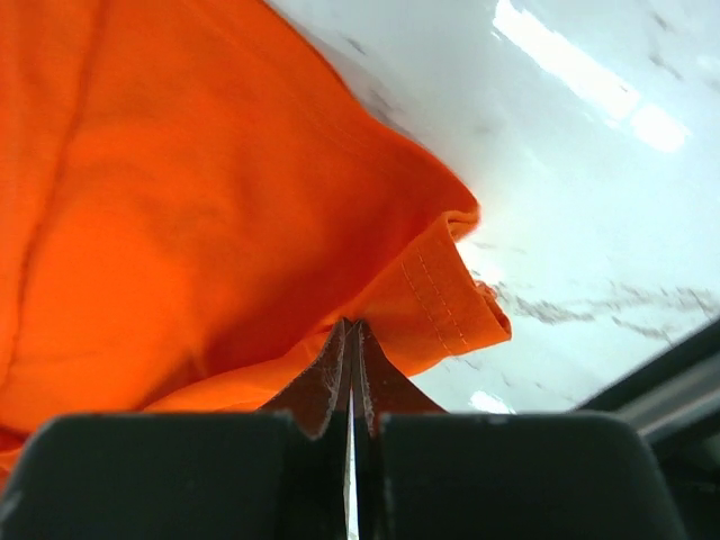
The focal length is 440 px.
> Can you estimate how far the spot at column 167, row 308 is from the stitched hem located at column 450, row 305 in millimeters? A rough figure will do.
161 millimeters.
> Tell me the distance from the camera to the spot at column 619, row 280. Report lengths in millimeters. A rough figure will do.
187 millimeters.
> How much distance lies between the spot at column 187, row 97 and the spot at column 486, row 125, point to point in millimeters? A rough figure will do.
116 millimeters.
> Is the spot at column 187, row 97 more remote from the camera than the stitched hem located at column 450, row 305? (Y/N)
Y.
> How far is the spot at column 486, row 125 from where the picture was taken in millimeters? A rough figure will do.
161 millimeters.
